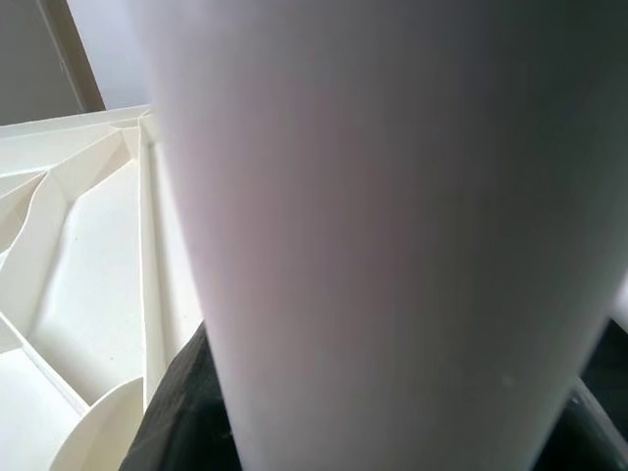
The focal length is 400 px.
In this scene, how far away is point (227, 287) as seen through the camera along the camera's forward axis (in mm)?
63

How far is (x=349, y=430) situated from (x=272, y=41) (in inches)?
2.17

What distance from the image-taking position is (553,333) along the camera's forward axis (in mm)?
64

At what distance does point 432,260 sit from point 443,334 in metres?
0.01

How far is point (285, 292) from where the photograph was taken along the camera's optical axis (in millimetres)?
55

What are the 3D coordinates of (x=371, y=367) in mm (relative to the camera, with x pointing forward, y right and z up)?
(57, 8, -19)

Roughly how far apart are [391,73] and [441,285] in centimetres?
2.7

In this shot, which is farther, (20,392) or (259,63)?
(20,392)

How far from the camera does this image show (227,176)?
0.06m

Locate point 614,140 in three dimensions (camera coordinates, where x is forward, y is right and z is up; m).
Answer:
(0.050, 0.038, 0.011)

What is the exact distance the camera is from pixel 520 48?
0.142 feet

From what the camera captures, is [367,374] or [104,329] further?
[104,329]

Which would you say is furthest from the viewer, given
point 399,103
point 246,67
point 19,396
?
point 19,396

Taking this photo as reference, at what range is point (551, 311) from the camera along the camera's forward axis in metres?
0.06

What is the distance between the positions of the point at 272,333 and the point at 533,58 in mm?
48

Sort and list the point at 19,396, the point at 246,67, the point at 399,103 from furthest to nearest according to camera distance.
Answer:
the point at 19,396, the point at 246,67, the point at 399,103

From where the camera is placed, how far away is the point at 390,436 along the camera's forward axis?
0.06 m

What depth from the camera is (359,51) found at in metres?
0.04

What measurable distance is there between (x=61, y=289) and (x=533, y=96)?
0.28 metres

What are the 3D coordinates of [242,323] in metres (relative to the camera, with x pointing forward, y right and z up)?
(0.062, -0.011, -0.015)

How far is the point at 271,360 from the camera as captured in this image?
6.0 cm

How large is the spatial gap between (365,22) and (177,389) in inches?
2.26

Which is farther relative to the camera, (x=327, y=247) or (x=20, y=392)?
(x=20, y=392)
